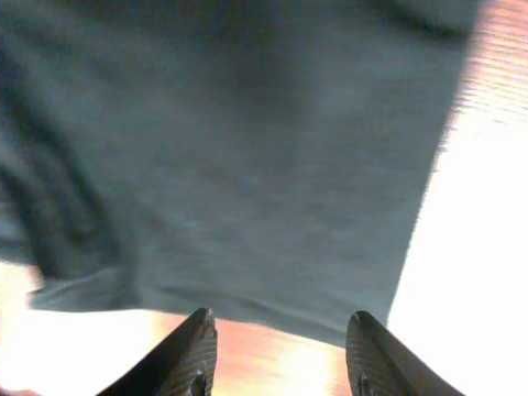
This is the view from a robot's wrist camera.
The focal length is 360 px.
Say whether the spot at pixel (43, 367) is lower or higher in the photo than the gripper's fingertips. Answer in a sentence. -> The spot at pixel (43, 367) is lower in the photo.
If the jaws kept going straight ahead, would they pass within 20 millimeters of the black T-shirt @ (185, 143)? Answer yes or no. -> No.
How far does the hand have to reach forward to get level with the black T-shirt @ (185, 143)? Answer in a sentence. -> The approach depth from the fingertips to the black T-shirt @ (185, 143) is about 9.4 centimeters.
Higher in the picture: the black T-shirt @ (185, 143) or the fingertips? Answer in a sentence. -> In the picture, the black T-shirt @ (185, 143) appears higher than the fingertips.
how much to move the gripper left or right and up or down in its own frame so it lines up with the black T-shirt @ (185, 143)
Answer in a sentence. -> The alignment correction needed for the black T-shirt @ (185, 143) in gripper coordinates is 4.6 centimeters to the left and 2.3 centimeters up.
